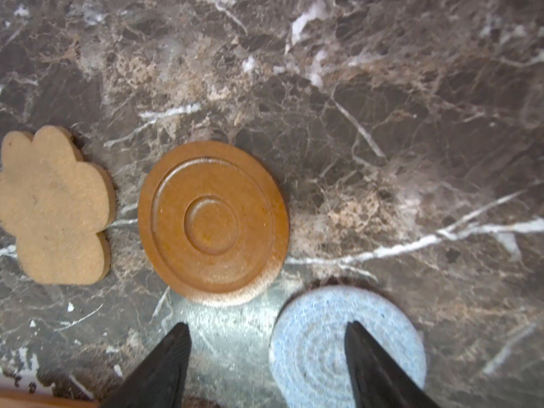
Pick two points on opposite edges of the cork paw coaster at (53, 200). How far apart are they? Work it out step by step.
Physical size: about 12.3 cm
Edge pixels: (53, 126), (53, 283)
Size in pixels = 283 - 126 = 157 px
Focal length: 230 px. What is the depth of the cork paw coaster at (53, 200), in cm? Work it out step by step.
Distance = focal length * physical size / size in pixels = 230 * 12.3 / 157 = 18.0 cm
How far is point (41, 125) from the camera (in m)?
0.182
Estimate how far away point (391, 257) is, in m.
0.147
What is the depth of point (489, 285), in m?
0.140
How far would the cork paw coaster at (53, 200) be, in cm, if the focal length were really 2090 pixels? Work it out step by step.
Distance = focal length * physical size / size in pixels = 2090 * 12.3 / 157 = 163.7 cm
